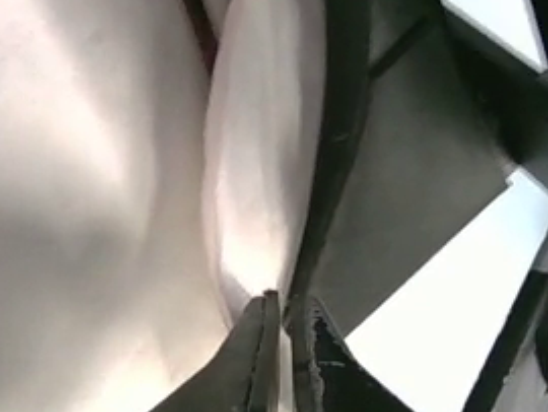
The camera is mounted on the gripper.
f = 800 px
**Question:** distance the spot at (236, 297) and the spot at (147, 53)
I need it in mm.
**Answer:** 52 mm

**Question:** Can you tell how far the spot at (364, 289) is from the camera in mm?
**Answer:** 199 mm

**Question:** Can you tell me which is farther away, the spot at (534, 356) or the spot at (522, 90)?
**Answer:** the spot at (534, 356)

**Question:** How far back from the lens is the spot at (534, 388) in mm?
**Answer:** 473 mm

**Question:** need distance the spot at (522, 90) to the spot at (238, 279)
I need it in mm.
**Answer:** 71 mm

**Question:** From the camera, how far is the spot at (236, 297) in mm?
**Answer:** 163 mm

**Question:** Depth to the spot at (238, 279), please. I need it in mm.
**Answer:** 162 mm

